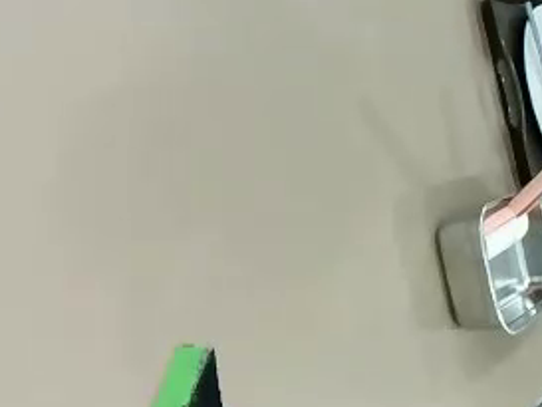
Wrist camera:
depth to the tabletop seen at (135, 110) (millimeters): 458
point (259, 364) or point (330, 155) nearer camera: point (259, 364)
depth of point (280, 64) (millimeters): 559
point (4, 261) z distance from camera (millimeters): 380
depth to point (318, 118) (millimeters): 581
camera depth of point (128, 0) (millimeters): 463
